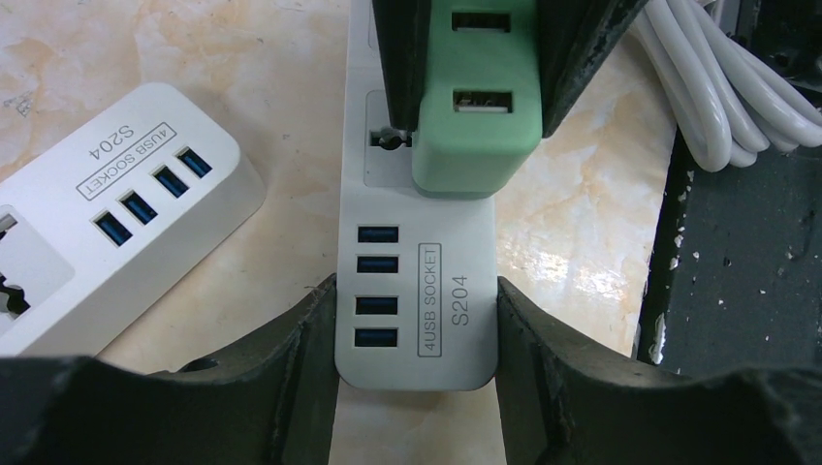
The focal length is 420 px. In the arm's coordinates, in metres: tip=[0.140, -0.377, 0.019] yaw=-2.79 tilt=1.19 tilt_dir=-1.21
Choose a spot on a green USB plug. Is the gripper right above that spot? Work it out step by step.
Green USB plug: at (478, 136)
Where the gripper would land: (417, 286)
Error right in the image ≈ 0.013 m
Error up in the image ≈ 0.017 m
Image right, in the arm's axes = (cos(yaw), sin(yaw)) = (cos(-2.79), sin(-2.79)) = (-0.939, -0.344)
Image up, in the arm's axes = (-sin(yaw), cos(yaw)) = (0.344, -0.939)
Move = error right × image right + error up × image up = 0.013 × (-0.939, -0.344) + 0.017 × (0.344, -0.939) = (-0.006, -0.020) m
Goal = tip + move = (0.140, -0.377) + (-0.006, -0.020) = (0.134, -0.397) m
Length of the move = √((-0.006)² + (-0.020)²) = 0.021 m
Lined up (within 0.02 m)? 0.021 ≥ 0.02, so no
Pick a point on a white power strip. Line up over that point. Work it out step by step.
White power strip: at (127, 202)
Where the gripper would land: (417, 286)
Error right in the image ≈ -0.092 m
Error up in the image ≈ 0.021 m
Image right, in the arm's axes = (cos(yaw), sin(yaw)) = (cos(-2.79), sin(-2.79)) = (-0.939, -0.344)
Image up, in the arm's axes = (-sin(yaw), cos(yaw)) = (0.344, -0.939)
Move = error right × image right + error up × image up = -0.092 × (-0.939, -0.344) + 0.021 × (0.344, -0.939) = (0.094, 0.012) m
Goal = tip + move = (0.140, -0.377) + (0.094, 0.012) = (0.234, -0.365) m
Length of the move = √(0.094² + 0.012²) = 0.095 m
Lined up already (within 0.02 m)? 0.095 ≥ 0.02, so no
